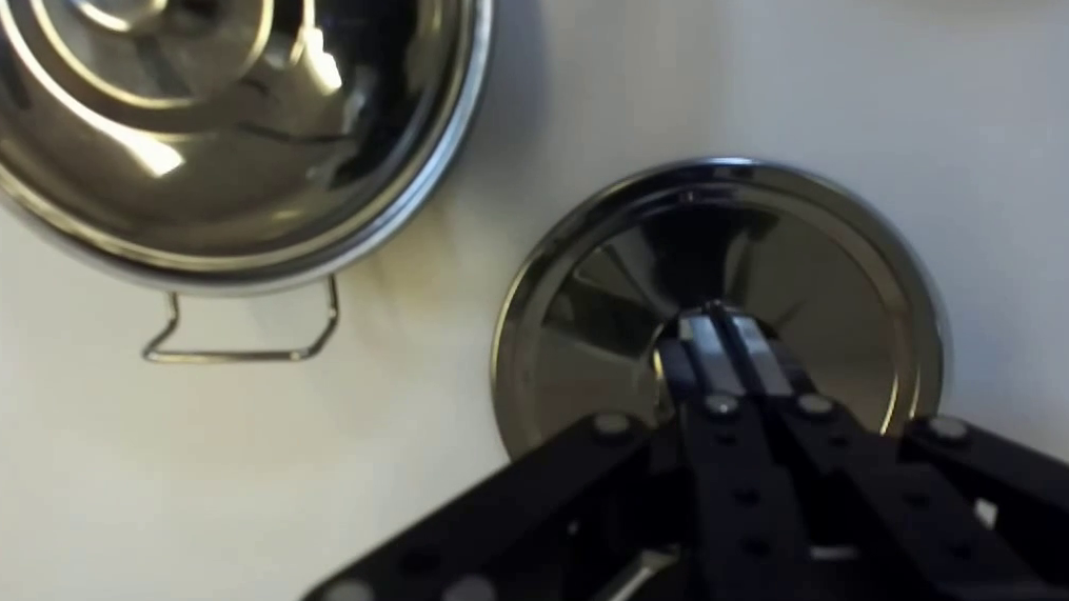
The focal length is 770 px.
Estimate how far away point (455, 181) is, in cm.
16.4
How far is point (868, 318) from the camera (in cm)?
16.4
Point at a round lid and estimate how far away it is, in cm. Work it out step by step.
Location: (727, 229)
Endpoints: (502, 314), (928, 287)
Apparent size = √((928 − 502)² + (314 − 287)²) = 427 px
Real size ≈ 9.0 cm
Depth = focal length × real size / apparent size = 770 × 9.0 / 427 = 16.2 cm
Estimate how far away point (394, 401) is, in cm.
17.7
